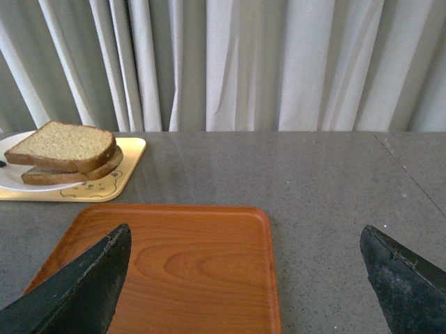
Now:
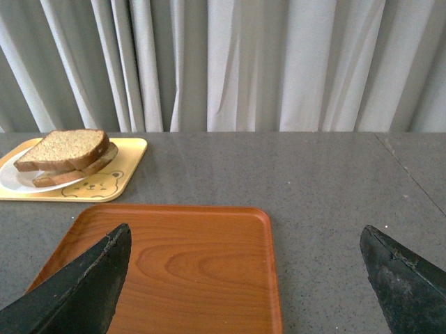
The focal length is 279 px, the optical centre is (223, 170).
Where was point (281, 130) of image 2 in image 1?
[280, 129]
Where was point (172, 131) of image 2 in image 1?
[171, 130]
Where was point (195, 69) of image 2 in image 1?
[194, 69]
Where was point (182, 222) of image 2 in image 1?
[181, 221]
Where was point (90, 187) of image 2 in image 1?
[89, 187]
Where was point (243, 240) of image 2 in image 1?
[242, 239]
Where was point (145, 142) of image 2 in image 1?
[144, 141]
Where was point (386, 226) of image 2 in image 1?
[385, 225]
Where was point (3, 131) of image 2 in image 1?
[1, 131]
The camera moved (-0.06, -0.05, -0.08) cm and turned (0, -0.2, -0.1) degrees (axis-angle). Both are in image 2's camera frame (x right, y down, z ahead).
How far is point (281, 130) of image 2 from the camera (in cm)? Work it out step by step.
In image 1: (280, 129)
Lens distortion: small
Without the rotation = (280, 129) rotated by (0, 0.2, 0.1) degrees = (281, 129)
Parallax in y = 129 - 130 = -1 px, too small to triangulate
Estimated depth ≈ 70.5 cm
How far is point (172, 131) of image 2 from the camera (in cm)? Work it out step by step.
In image 1: (171, 130)
Lens distortion: small
Without the rotation = (171, 130) rotated by (0, 0.2, 0.1) degrees = (172, 130)
Parallax in y = 130 - 131 = -1 px, too small to triangulate
Estimated depth ≈ 71.9 cm
